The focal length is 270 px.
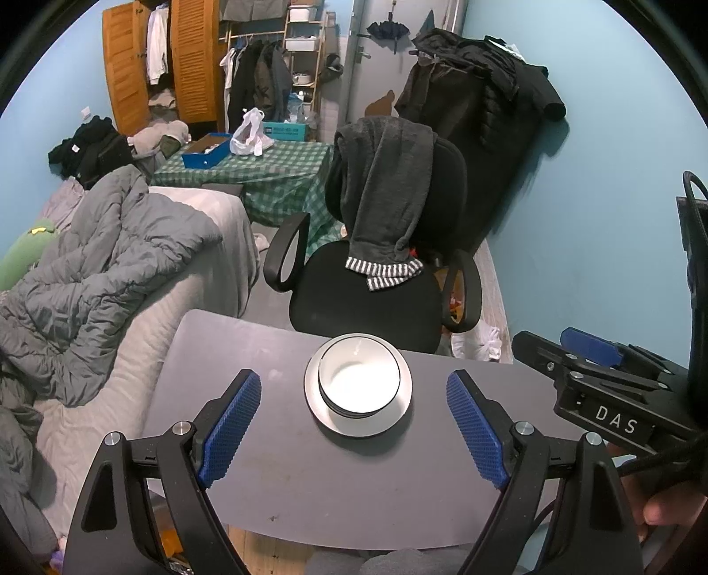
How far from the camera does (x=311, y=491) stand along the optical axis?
350 mm

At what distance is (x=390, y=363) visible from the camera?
0.365 m

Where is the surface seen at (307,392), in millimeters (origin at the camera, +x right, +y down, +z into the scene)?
(-68, 145, 394)

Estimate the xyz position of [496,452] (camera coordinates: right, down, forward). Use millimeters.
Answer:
(52, 56, 76)

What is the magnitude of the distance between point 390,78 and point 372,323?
2.582 meters

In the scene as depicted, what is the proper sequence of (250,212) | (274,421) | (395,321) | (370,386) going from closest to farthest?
(370,386) → (274,421) → (395,321) → (250,212)

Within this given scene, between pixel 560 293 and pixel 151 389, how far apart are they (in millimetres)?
1270

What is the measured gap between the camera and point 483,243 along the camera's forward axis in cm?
118.2

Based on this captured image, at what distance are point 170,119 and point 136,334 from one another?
2.052 metres

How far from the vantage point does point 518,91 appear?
543 mm

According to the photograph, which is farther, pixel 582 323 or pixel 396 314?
pixel 396 314

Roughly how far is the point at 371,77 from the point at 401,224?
2257mm

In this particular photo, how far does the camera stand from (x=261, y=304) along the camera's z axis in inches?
51.16

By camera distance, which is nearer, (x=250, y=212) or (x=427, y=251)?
(x=427, y=251)

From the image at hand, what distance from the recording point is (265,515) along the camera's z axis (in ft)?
1.027

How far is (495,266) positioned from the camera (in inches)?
41.80

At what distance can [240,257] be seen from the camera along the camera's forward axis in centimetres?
117.1

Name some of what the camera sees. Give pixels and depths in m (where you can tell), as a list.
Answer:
- blue wall (597, 222)
- grey table (273, 486): 0.345 m
- black office chair (361, 313): 0.803 m
- white plate (323, 413): 0.380 m
- grey duvet (101, 274)
